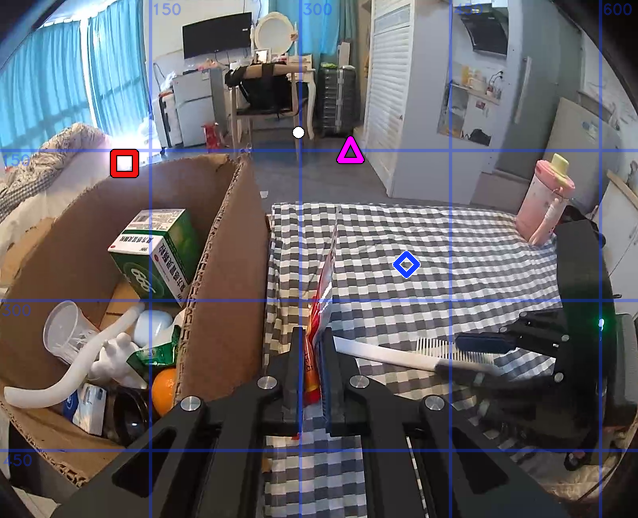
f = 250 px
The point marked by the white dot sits 137.5 centimeters from the camera.
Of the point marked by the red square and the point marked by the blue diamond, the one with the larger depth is the point marked by the red square.
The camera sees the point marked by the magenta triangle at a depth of 184.6 centimeters.
